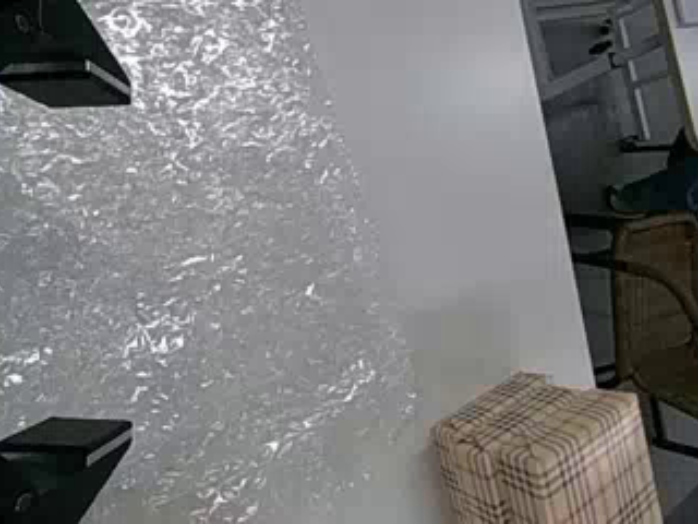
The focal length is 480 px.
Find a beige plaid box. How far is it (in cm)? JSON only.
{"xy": [542, 446], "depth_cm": 26.5}
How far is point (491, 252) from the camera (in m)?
0.371
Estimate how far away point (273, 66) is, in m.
0.258
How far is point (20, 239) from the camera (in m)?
0.196
